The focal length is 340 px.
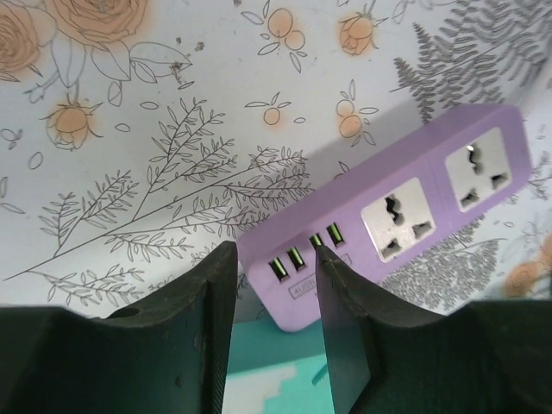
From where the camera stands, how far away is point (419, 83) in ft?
0.596

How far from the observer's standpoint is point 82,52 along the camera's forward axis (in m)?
0.140

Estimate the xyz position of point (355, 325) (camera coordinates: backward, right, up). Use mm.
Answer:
(-67, 17, -23)

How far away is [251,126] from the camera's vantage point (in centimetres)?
16.6

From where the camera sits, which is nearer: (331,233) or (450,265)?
(331,233)

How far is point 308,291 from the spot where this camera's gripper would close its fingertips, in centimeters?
3.2

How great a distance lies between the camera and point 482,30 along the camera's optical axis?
18.2cm

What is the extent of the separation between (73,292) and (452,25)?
9.44 inches

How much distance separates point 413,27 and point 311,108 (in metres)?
0.068

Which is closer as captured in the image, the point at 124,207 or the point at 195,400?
the point at 195,400

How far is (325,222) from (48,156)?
12.7cm

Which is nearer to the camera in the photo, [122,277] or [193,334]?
[193,334]

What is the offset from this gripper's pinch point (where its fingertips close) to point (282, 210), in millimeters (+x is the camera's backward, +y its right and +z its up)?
(-32, 4, 18)

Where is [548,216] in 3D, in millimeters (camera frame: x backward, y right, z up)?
(-233, 193, -6)

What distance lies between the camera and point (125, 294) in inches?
6.87

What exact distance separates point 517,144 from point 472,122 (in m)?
0.031

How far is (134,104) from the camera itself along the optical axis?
0.151m

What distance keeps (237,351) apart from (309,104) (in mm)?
124

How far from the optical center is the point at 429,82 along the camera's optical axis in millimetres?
183

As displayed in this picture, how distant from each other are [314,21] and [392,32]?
0.138ft

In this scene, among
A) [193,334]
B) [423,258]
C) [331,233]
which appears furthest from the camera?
[423,258]

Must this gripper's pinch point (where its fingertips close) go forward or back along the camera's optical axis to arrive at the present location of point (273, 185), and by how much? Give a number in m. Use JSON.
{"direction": "forward", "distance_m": 0.028}

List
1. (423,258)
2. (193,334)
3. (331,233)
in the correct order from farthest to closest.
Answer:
(423,258)
(331,233)
(193,334)

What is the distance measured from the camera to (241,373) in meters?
0.148

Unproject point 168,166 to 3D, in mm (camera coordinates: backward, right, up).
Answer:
(-162, -50, 20)

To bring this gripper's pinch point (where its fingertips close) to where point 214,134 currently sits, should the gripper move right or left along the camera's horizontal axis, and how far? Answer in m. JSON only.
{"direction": "left", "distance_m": 0.029}

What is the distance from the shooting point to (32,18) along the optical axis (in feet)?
0.437
